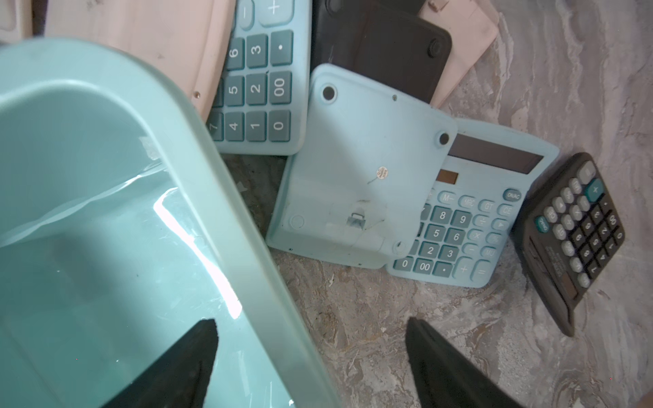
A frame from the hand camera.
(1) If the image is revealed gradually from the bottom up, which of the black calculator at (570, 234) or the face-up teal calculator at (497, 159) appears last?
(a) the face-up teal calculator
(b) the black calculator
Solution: a
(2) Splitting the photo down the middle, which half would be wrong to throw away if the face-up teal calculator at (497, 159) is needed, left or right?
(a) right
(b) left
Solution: a
